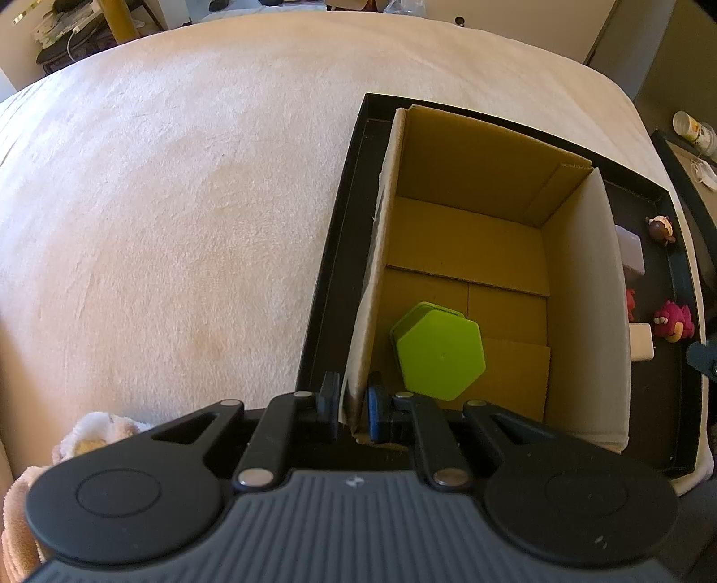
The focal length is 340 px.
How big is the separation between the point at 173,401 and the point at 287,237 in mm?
163

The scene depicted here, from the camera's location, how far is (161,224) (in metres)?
0.274

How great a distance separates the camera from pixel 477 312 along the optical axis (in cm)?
24.6

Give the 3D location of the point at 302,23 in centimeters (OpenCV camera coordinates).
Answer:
(-8.4, -45.1, 40.2)

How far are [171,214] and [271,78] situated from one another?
22.5 centimetres

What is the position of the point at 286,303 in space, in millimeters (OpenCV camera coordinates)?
(-51, 2, 251)

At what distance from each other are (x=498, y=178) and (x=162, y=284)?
28.9 cm

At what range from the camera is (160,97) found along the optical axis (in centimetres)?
35.1

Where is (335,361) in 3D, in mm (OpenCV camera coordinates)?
(-13, 44, 236)

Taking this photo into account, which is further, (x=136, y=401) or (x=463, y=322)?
(x=136, y=401)

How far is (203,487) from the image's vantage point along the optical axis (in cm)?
5.1

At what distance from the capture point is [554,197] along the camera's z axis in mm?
226

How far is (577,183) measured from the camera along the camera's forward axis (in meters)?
0.202

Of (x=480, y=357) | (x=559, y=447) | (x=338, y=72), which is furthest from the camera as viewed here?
(x=338, y=72)

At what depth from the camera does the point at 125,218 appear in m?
0.279

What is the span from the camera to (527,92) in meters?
0.355

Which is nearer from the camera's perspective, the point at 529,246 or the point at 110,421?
the point at 110,421

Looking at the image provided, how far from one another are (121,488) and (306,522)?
0.037 metres

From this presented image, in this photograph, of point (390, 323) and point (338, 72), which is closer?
point (390, 323)

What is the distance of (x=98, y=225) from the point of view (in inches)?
10.93

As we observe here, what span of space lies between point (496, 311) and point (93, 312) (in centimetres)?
36.0

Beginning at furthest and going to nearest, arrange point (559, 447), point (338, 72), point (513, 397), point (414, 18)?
point (414, 18)
point (338, 72)
point (513, 397)
point (559, 447)

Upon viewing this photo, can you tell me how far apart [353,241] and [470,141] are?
12.0 centimetres
